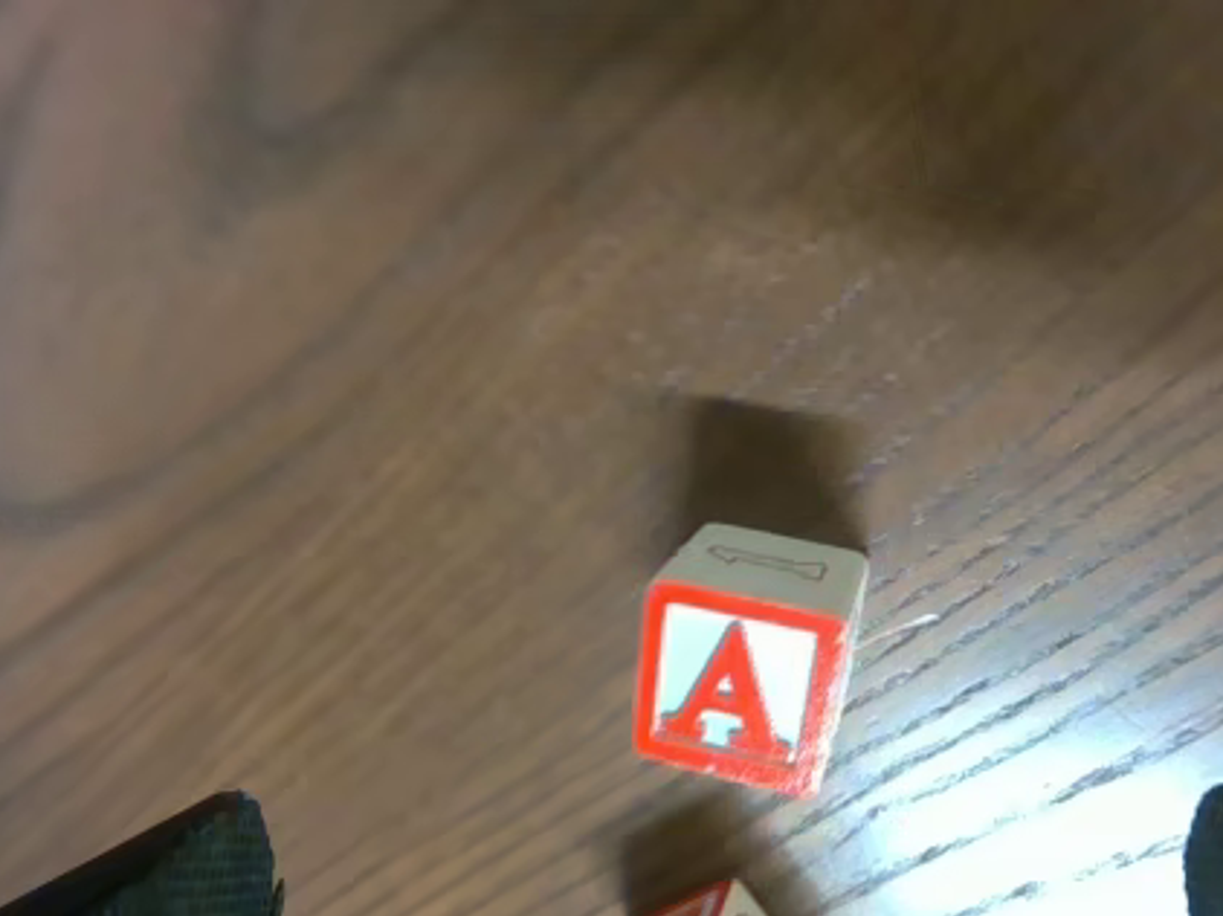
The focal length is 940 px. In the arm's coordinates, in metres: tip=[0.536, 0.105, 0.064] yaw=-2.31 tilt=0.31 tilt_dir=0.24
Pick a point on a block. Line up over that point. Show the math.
Block: at (754, 595)
Spot straight below the gripper: (793, 687)
Gap right in the picture ≈ -0.006 m
Gap up in the picture ≈ 0.013 m
Picture right, in the arm's axes = (cos(yaw), sin(yaw)) = (cos(-2.31), sin(-2.31)) = (-0.674, -0.739)
Picture up, in the arm's axes = (-sin(yaw), cos(yaw)) = (0.739, -0.674)
Move = gap right * picture right + gap up * picture up = -0.006 * (-0.674, -0.739) + 0.013 * (0.739, -0.674) = (0.014, -0.004) m
Goal = tip + move = (0.536, 0.105) + (0.014, -0.004) = (0.550, 0.101) m
Length of the move = sqrt(0.014^2 + (-0.004)^2) = 0.015 m
Lined up to begin with (within 0.02 m)? 0.015 < 0.02, so yes
